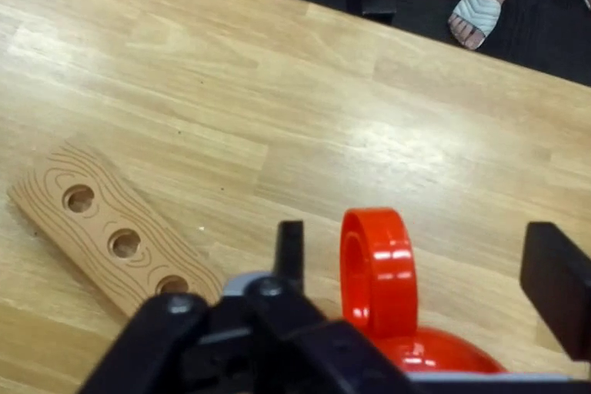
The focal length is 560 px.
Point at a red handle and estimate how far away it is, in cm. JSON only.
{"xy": [378, 275], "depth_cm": 16.6}
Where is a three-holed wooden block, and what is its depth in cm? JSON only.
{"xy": [80, 202], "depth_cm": 25.1}
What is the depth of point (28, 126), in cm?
26.4
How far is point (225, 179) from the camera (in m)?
0.27
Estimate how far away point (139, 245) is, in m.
0.24
